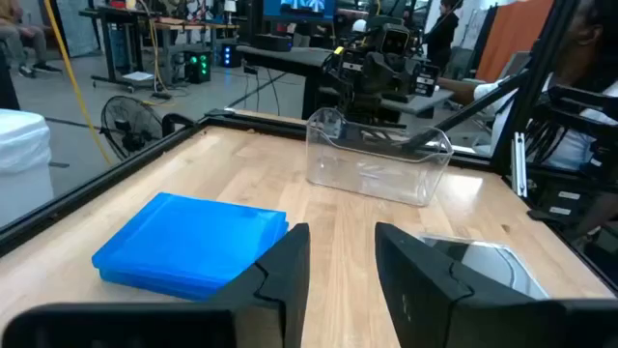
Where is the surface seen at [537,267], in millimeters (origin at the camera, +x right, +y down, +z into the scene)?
(325, 129, 446)

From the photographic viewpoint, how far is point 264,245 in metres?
0.362

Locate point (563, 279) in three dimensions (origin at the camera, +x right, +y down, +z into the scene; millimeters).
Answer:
(347, 141, 426)

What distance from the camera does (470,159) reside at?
0.777 meters

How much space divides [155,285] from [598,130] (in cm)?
90.2

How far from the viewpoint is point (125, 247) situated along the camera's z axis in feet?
1.081

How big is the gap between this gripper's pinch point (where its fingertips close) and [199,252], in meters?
0.270

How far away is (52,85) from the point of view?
398.2 centimetres

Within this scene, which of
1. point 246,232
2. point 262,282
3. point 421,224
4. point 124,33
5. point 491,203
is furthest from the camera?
point 124,33

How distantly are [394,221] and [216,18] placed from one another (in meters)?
5.152

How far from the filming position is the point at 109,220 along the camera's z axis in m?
0.418

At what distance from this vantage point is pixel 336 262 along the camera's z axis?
0.404 metres

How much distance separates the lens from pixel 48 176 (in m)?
1.426

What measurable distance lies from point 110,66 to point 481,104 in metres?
4.894

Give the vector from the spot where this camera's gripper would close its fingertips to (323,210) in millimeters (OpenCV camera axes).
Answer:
(10, 34, 400)

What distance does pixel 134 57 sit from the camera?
442.3cm

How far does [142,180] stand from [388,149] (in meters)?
0.418

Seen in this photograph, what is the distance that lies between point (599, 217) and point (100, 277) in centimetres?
103.2

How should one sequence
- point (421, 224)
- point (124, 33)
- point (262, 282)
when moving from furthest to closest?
point (124, 33) → point (421, 224) → point (262, 282)

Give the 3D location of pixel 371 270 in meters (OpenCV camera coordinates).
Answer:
(0.076, 0.118, 0.399)

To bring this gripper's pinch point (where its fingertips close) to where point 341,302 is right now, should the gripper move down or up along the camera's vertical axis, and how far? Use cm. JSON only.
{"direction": "down", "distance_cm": 11.9}

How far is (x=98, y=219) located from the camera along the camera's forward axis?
41.6 centimetres

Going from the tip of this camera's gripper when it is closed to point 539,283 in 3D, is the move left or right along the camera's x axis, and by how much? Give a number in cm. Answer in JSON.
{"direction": "right", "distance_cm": 29.5}

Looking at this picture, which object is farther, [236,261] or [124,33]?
[124,33]

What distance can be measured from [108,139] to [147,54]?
10.039 ft

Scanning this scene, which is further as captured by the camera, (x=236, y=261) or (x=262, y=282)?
(x=236, y=261)

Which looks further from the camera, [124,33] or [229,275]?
[124,33]
